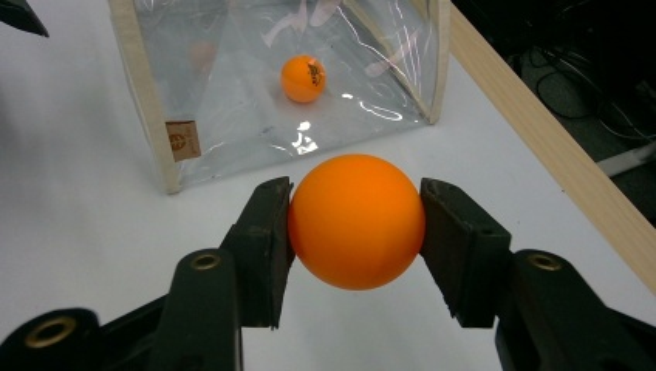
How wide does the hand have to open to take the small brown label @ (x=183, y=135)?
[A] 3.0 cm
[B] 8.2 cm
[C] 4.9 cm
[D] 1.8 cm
D

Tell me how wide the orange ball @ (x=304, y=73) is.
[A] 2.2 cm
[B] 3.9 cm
B

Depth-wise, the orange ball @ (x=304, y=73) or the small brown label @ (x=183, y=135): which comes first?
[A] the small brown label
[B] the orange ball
A

